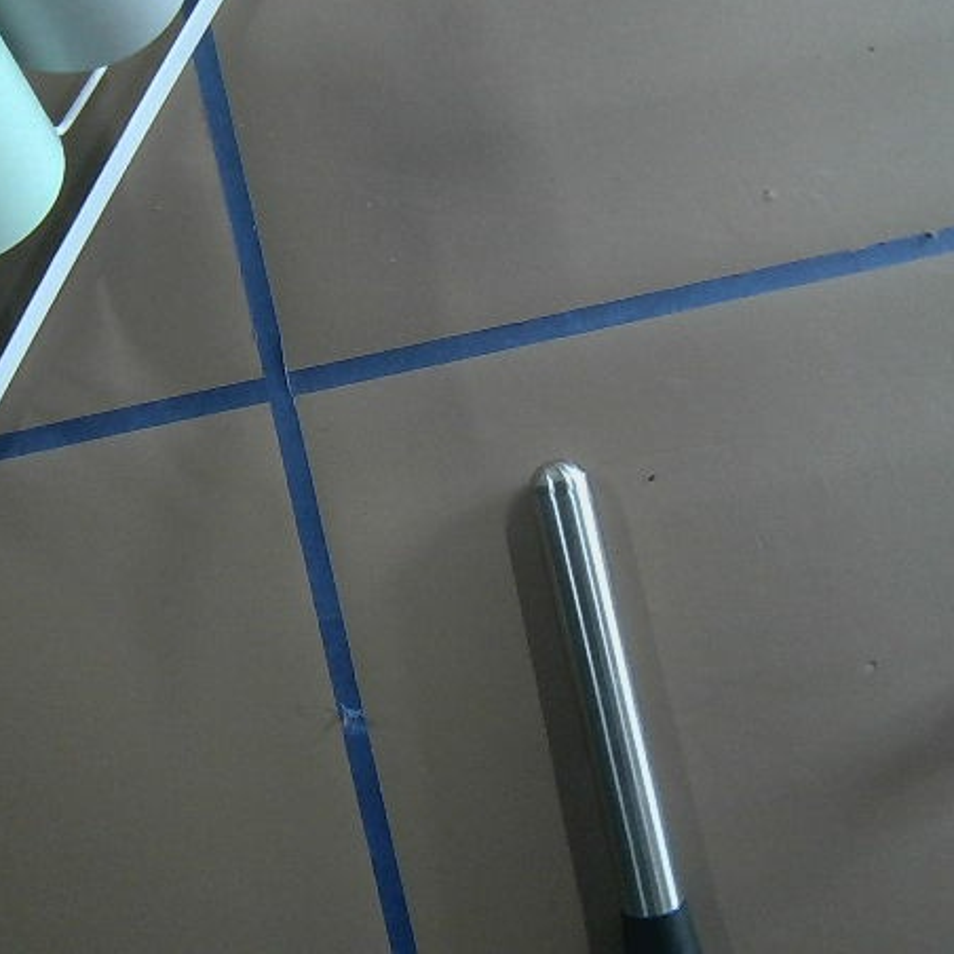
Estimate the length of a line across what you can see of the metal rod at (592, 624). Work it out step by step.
Physical size ≈ 17.3 cm
Endpoints: (558, 464), (654, 913)
Size in the image = √((654 − 558)² + (913 − 464)²) = 459 px
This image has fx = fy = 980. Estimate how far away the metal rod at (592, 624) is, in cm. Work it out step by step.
Distance = focal length × physical size ÷ size in the image = 980 × 17.3 ÷ 459 = 36.9 cm
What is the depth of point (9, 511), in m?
0.38
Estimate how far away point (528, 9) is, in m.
0.39
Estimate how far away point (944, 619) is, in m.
0.39
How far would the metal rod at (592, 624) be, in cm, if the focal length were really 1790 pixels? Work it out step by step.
Distance = focal length × physical size ÷ size in the image = 1790 × 17.3 ÷ 459 = 67.5 cm
